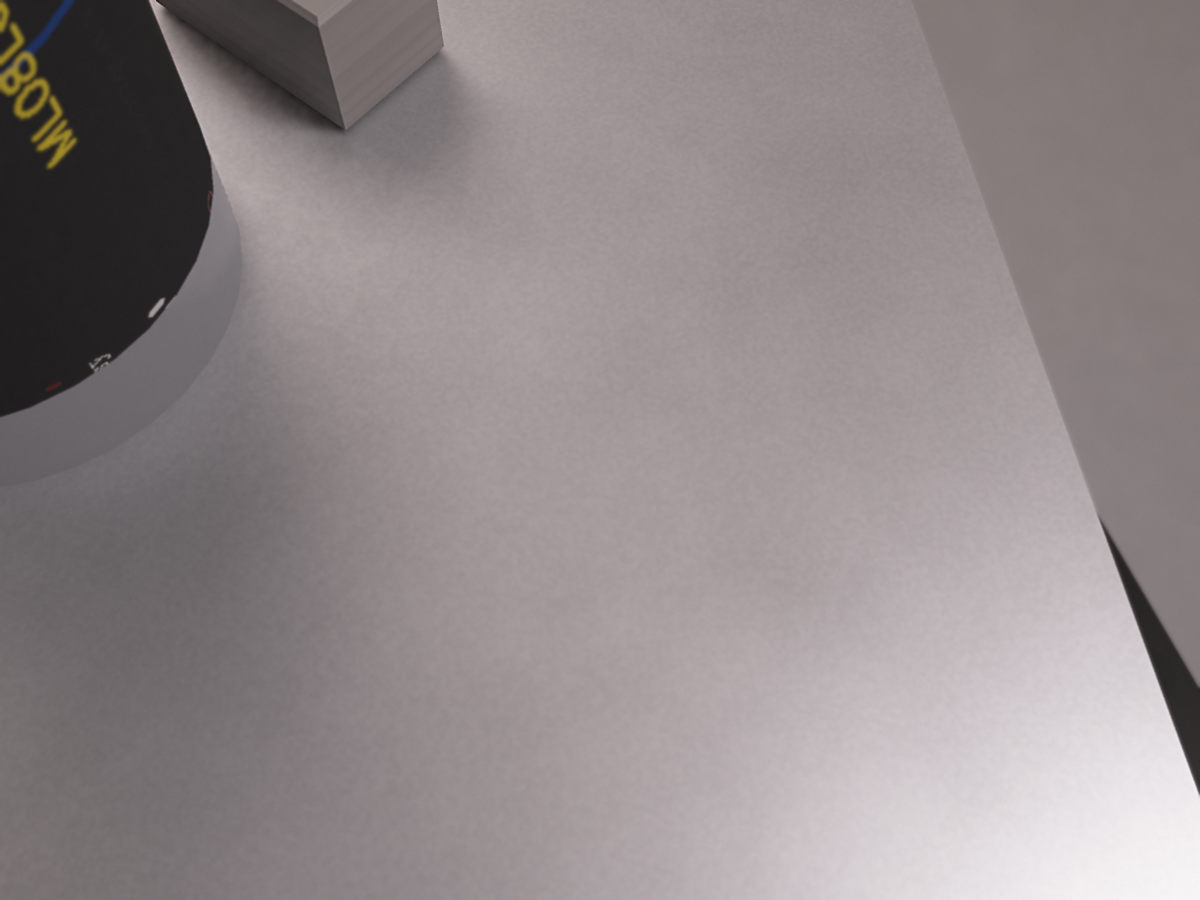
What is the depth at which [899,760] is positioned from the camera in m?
0.146

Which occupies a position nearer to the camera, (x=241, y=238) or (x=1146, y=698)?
(x=1146, y=698)

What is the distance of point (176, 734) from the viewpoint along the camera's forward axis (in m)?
0.148

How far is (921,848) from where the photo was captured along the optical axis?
142mm

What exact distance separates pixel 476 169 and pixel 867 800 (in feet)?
0.327

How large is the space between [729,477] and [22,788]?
0.088 m

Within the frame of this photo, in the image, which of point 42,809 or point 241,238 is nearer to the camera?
point 42,809

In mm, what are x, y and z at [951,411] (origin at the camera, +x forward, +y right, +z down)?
(167, 44, -5)

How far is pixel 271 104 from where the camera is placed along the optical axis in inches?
7.53

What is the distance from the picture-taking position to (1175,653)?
44.4 cm

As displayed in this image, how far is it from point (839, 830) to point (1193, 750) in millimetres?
336

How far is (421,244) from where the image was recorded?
0.179 metres

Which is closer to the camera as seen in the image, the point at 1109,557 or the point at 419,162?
the point at 1109,557

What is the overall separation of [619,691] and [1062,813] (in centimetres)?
5.0

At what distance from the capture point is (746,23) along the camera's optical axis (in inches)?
7.80

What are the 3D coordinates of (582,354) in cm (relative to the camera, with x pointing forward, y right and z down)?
(17.1, -0.2, -1.2)

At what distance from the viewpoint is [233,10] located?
0.604 feet

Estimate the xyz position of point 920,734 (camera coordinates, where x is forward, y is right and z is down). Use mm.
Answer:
(147, 36, 32)

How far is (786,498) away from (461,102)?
0.253ft

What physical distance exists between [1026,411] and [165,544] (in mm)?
108

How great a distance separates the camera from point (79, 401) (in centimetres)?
15.5
